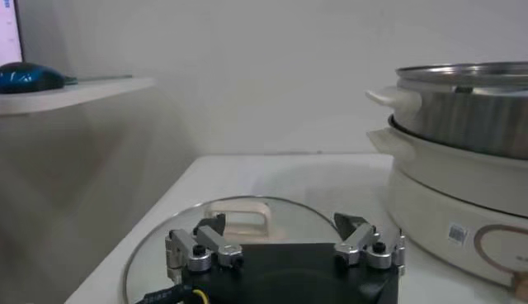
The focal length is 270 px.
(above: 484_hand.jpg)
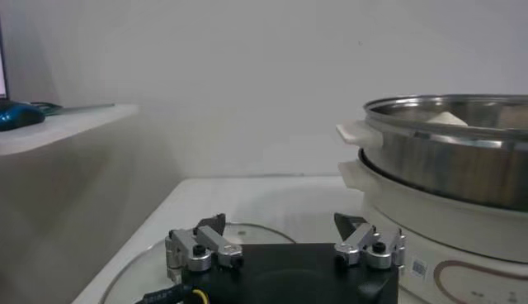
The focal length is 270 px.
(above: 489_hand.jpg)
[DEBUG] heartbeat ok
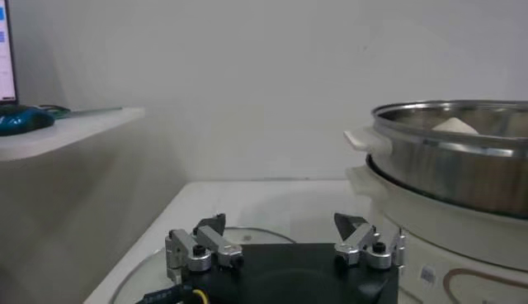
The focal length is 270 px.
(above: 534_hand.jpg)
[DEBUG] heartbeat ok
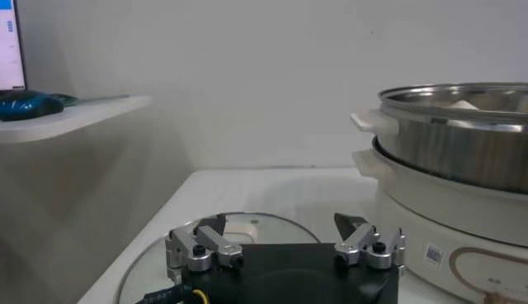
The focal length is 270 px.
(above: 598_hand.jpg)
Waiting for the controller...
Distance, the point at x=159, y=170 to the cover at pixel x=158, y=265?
Straight line: 41.9 cm.
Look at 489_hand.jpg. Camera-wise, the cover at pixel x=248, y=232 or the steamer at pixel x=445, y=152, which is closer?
The steamer is closer.
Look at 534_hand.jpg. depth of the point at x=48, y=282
The point at x=48, y=282 sits about 89.8 cm away.
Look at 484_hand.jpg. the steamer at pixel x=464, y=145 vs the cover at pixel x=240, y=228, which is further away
The cover.
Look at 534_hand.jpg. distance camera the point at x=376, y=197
The camera is 34.4 cm from the point at x=376, y=197.
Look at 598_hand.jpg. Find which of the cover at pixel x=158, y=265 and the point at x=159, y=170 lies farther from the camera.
My answer is the point at x=159, y=170.
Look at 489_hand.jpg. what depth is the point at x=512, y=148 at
It's about 22.3 cm away.
